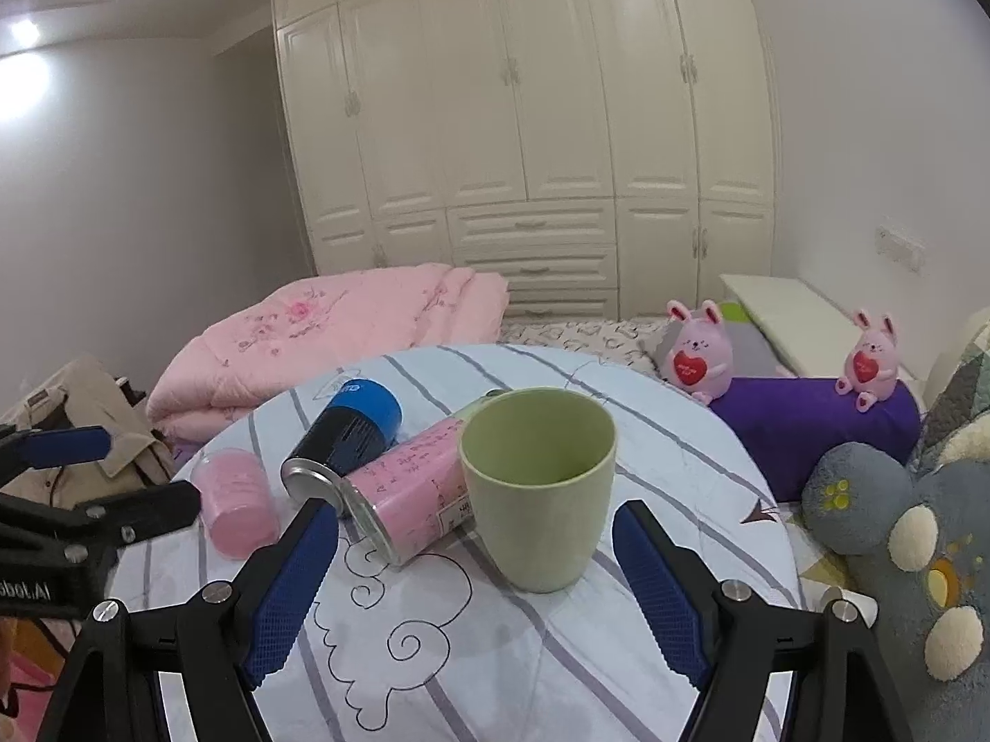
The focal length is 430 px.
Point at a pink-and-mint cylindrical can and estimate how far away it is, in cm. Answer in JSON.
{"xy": [405, 499], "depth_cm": 24.0}
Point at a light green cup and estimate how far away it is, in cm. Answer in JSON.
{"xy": [536, 449], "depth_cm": 24.1}
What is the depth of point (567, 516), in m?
0.182
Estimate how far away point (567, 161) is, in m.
1.636
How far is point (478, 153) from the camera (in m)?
1.705
